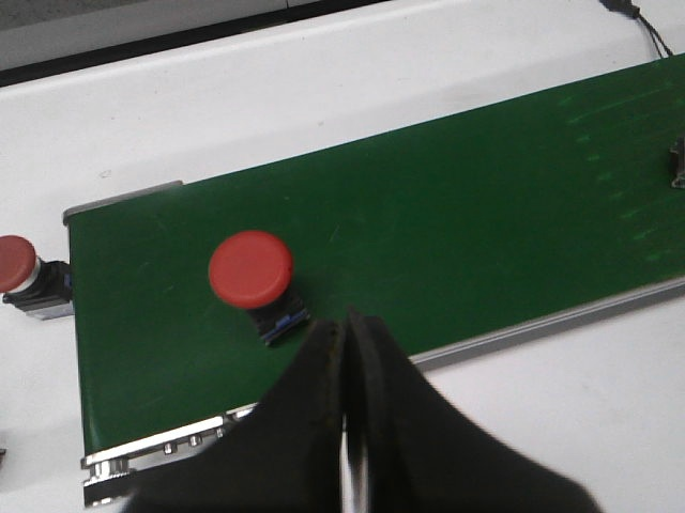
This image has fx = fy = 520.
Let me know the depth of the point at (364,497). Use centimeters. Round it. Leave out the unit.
9
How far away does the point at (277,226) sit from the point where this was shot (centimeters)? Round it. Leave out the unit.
33
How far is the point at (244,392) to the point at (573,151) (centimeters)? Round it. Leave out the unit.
25
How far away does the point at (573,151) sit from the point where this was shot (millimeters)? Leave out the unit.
340
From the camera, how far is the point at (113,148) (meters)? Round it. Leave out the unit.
0.43
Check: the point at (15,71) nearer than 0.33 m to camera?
No.
